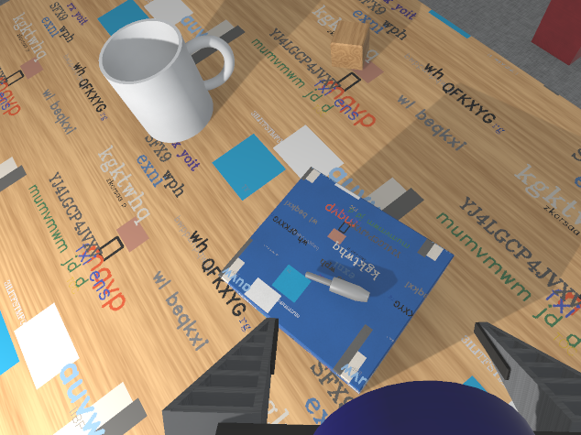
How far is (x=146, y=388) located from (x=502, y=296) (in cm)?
27.9

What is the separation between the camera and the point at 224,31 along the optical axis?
18.39 inches

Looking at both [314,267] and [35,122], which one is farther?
[35,122]

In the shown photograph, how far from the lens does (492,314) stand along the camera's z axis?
0.994 feet

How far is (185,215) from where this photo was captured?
1.232 feet

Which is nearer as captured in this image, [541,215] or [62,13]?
[541,215]

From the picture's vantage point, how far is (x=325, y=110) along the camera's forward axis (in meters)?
0.401

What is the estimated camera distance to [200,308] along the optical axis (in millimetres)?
338

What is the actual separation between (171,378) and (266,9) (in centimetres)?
39.9

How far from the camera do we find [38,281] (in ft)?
1.213

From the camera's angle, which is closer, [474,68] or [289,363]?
[289,363]

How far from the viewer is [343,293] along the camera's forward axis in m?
0.254

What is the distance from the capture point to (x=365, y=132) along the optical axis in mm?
384

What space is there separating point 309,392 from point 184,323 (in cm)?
11.3

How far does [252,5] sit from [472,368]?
0.435m

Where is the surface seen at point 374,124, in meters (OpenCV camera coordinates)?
(0.079, -0.088, 0.387)

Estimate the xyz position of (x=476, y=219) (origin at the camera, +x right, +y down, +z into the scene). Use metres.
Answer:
(0.151, 0.001, 0.335)
